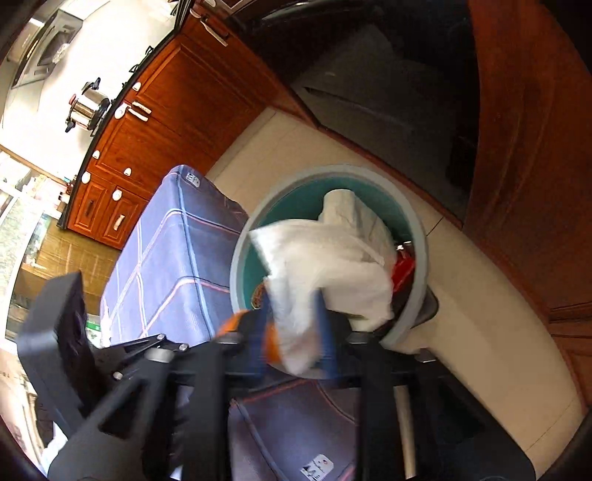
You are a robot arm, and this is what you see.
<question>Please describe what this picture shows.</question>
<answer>A black gripper is positioned over a round container holding white crumpled material and other items, in a kitchen with wooden cabinets and a tiled floor.</answer>
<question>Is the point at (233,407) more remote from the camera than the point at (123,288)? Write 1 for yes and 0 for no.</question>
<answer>0</answer>
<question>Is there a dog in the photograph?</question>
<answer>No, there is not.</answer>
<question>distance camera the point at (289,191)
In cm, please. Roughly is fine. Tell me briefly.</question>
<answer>28 cm or so.</answer>
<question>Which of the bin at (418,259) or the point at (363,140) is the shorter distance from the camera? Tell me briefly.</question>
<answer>The bin at (418,259) is closer to the camera.</answer>
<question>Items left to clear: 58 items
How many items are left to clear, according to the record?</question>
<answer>58 items.</answer>
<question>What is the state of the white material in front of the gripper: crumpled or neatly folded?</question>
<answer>Crumpled.</answer>
